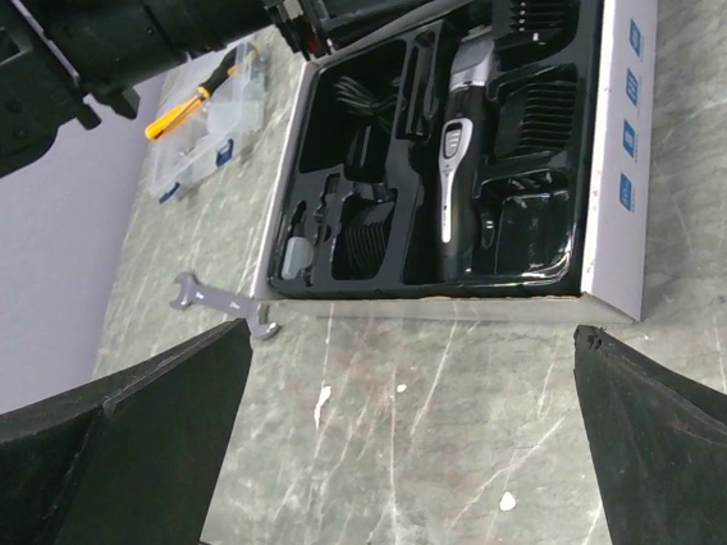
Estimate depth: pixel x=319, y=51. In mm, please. 308 mm
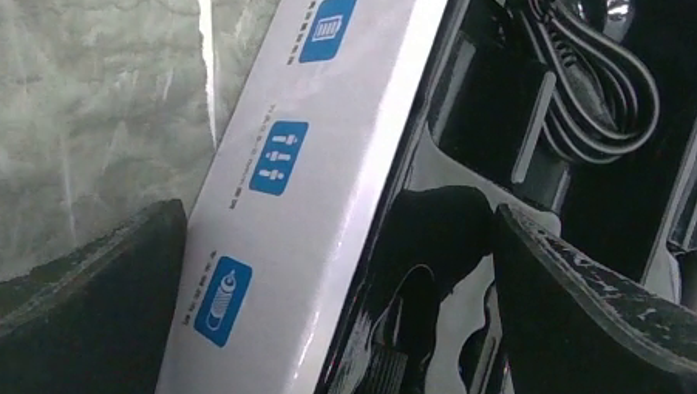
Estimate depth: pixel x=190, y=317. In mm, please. 147 mm
